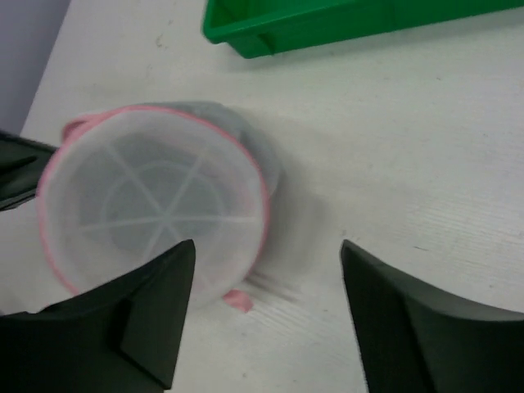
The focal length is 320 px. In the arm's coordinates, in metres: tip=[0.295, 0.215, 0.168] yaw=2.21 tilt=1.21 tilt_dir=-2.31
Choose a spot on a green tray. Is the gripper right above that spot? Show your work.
Green tray: pixel (327, 21)
Spot straight below the gripper: (347, 266)
Offset right in the picture ≈ 0.010 m (measured parallel to the ground, though from here the point appears left of the landing spot)
Offset up in the picture ≈ 0.216 m
Picture right, in the arm's axes = (cos(yaw), sin(yaw)) = (cos(2.21), sin(2.21)) = (-0.597, 0.803)
Picture up, in the arm's axes = (-sin(yaw), cos(yaw)) = (-0.803, -0.597)
Move = offset right × picture right + offset up × picture up = 0.010 × (-0.597, 0.803) + 0.216 × (-0.803, -0.597) = (-0.179, -0.121) m
New position = tip + move = (0.295, 0.215) + (-0.179, -0.121) = (0.116, 0.094) m
Length of the move = √((-0.179)² + (-0.121)²) = 0.216 m
Lined up (within 0.02 m)? 0.216 ≥ 0.02, so no
